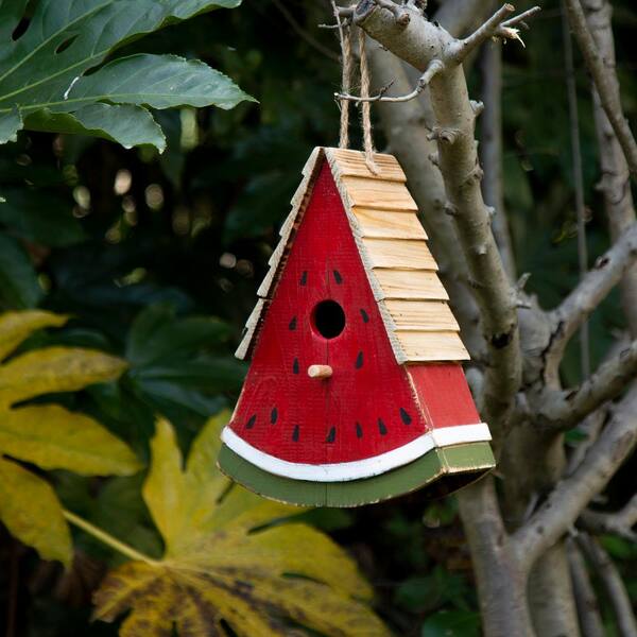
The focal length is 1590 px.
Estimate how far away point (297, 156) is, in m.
1.85
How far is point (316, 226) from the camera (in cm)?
109.8
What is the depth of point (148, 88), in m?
1.07
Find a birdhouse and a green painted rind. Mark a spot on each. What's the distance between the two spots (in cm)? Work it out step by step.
Birdhouse: pixel (353, 351), depth ≈ 107.3 cm
Green painted rind: pixel (368, 489), depth ≈ 104.6 cm
Gap across the image ≈ 9.1 cm
Depth gap = 107.3 − 104.6 = 2.7 cm
Total distance = √(gap across the image² + depth gap²) = √(9.1² + 2.7²) = 9.5 cm
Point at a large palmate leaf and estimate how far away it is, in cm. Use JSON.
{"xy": [229, 561], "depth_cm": 138.6}
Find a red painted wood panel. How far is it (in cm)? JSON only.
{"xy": [351, 355], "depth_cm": 107.4}
